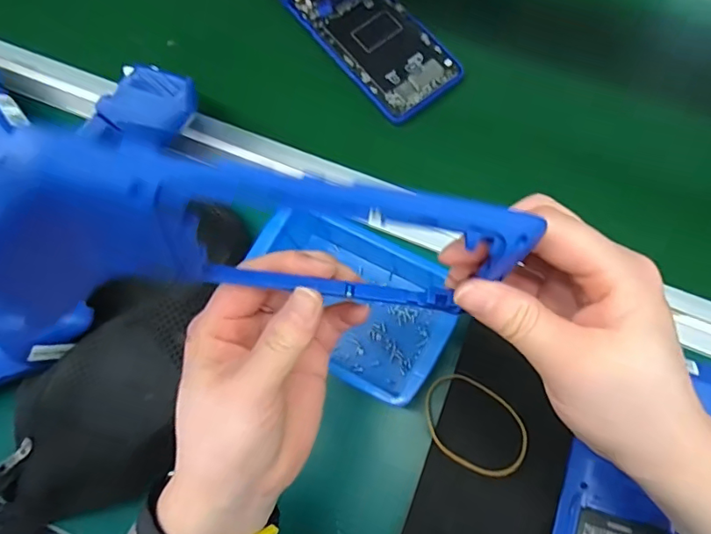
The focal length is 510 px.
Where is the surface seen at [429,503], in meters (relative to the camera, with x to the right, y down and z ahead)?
(0.053, 0.165, 0.342)

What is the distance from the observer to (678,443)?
6.97 inches

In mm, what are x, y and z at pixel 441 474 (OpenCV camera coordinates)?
(62, 146, 345)

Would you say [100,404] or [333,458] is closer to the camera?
[100,404]

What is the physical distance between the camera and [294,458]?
0.26m

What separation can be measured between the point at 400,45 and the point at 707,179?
0.29 metres

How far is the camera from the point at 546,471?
32.5cm

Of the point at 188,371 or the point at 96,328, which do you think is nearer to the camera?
the point at 188,371

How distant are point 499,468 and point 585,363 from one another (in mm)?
188

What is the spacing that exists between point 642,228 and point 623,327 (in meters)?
0.31

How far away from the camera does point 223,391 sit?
0.749 ft

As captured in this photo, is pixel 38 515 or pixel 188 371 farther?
pixel 38 515

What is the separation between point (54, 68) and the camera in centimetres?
61.0

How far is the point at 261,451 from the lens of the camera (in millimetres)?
234

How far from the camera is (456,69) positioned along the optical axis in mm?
454

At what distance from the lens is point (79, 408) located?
0.36m

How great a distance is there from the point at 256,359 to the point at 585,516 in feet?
0.77

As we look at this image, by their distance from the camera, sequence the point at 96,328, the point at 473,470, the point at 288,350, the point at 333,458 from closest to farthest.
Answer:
the point at 288,350, the point at 473,470, the point at 96,328, the point at 333,458

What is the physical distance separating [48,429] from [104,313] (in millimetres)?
81

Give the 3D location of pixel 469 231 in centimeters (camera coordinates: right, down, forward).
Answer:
(4.0, -1.2, 17.5)

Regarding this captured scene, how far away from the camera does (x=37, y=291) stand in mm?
189

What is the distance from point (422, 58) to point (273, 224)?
20.6 centimetres

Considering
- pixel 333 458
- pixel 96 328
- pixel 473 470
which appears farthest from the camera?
pixel 333 458
